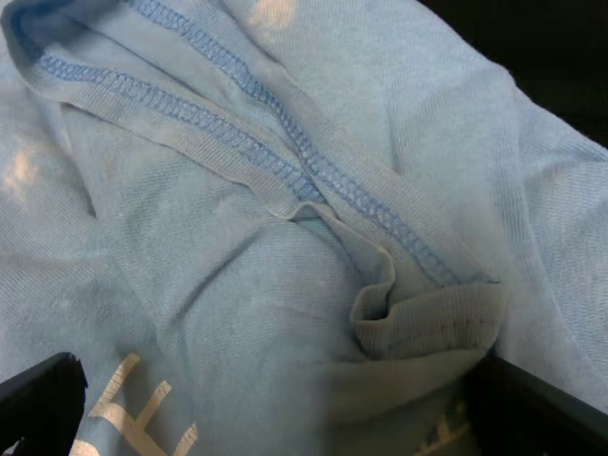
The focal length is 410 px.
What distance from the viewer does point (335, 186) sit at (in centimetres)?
11.5

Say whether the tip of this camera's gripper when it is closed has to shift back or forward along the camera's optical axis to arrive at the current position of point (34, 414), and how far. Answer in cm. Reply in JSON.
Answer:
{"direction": "back", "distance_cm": 2.1}

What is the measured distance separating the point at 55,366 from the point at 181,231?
46mm

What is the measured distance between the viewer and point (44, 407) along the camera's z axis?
77 millimetres

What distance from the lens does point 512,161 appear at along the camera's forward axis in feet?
0.365

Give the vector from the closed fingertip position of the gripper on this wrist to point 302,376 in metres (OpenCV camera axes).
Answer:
(0.006, 0.003, 0.008)

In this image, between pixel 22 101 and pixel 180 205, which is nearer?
pixel 180 205

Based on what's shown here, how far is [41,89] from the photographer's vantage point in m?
0.124

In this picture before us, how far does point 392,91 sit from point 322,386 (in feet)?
0.268

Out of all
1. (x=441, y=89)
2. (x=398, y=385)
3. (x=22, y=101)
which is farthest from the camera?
(x=22, y=101)

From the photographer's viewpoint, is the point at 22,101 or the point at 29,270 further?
the point at 22,101

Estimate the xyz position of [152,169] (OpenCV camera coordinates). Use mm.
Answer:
(-45, -17, 119)

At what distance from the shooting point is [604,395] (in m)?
0.097

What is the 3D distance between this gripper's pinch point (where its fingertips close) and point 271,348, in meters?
0.012

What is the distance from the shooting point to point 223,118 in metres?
0.121

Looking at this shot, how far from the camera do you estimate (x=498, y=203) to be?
0.359ft

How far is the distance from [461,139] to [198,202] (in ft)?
0.244

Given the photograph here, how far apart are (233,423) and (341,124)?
8.6cm

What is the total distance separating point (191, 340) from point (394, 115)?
0.274 ft

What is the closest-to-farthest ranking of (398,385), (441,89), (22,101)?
(398,385) → (441,89) → (22,101)

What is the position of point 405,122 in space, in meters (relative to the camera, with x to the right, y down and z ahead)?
(0.028, -0.029, 0.116)

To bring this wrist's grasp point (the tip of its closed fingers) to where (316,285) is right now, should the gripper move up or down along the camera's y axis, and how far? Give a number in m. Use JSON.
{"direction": "up", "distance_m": 0.019}

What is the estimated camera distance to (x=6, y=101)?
0.146 meters

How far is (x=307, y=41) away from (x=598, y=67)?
0.265ft

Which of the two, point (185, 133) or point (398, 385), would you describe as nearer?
point (398, 385)

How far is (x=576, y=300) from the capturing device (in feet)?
0.340

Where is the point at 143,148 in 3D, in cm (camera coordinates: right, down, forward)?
(-4.8, -2.4, 12.1)
